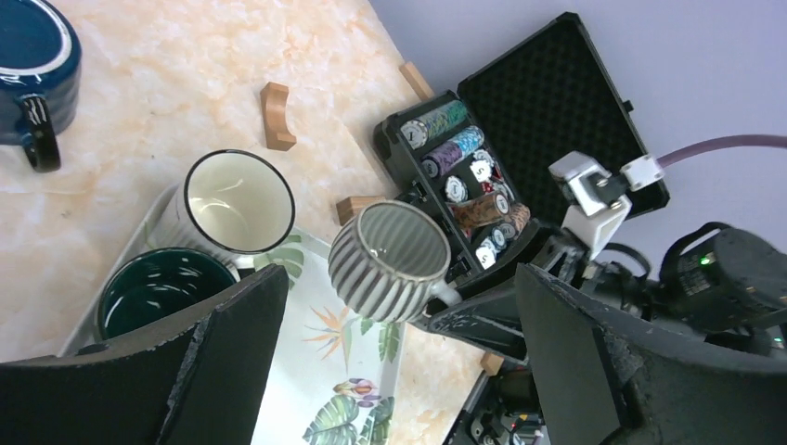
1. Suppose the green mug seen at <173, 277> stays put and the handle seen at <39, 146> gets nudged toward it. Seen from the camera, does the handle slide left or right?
right
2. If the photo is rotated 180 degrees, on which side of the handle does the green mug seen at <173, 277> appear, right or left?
left
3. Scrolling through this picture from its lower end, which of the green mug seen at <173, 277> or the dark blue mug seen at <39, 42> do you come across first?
the green mug
